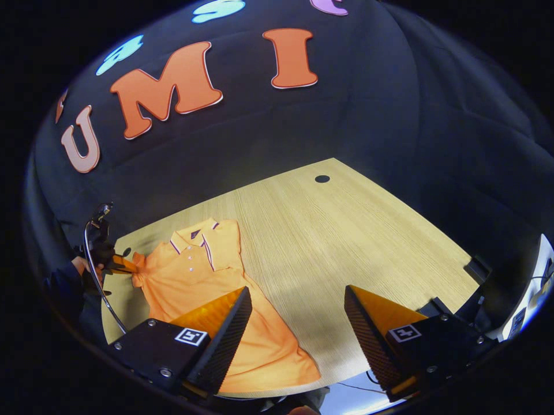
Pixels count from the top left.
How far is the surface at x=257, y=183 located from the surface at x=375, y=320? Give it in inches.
26.6
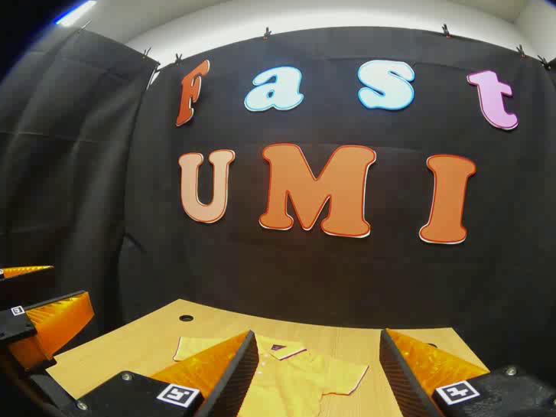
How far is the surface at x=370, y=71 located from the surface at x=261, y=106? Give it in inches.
16.2
